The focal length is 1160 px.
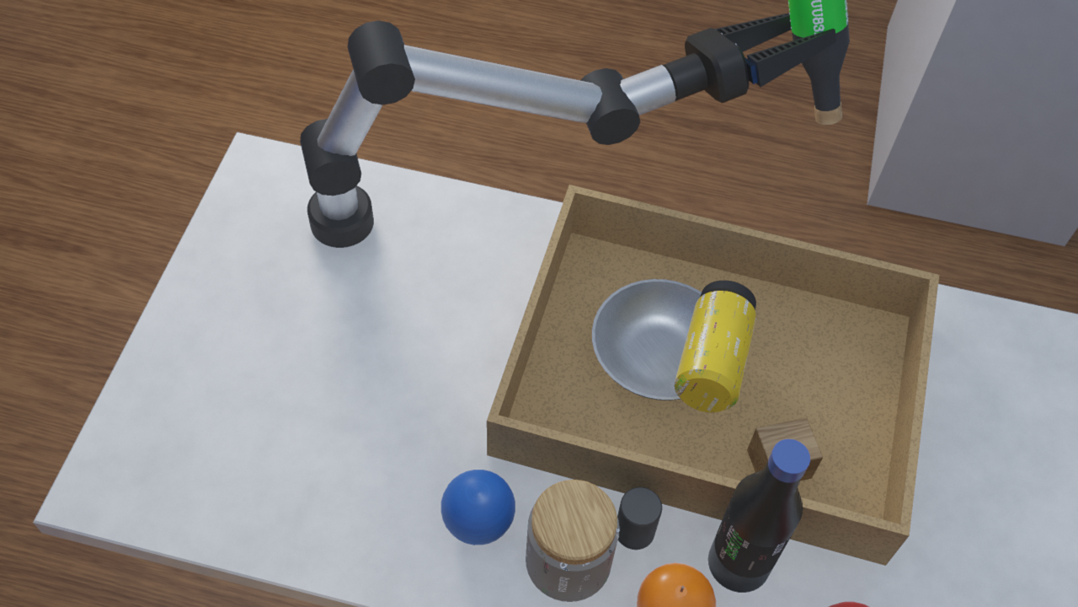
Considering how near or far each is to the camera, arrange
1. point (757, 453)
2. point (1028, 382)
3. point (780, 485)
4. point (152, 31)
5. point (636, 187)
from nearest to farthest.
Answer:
point (780, 485)
point (757, 453)
point (1028, 382)
point (636, 187)
point (152, 31)

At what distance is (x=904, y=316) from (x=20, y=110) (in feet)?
6.490

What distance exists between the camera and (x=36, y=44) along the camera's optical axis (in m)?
2.585

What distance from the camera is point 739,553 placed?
1024mm

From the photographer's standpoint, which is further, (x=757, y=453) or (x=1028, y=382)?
(x=1028, y=382)

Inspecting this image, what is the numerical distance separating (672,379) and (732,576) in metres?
0.225

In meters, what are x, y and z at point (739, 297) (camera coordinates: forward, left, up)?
(1.155, -0.199, 0.006)

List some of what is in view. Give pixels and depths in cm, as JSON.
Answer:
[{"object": "bottle", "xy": [760, 520], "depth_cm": 96.9}]

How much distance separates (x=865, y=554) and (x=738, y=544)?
0.546 ft

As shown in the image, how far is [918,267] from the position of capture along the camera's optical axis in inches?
91.69

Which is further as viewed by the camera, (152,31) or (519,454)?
(152,31)

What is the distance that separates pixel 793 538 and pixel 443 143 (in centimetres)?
152.8

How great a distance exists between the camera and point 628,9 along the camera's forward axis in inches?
106.66

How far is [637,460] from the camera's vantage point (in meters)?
1.081

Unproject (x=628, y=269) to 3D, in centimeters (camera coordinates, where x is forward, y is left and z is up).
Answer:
(128.8, -10.0, 3.8)

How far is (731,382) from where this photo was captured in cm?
109.2

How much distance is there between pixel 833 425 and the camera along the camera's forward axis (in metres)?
1.189

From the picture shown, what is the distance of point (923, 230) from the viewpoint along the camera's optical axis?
238.1 cm
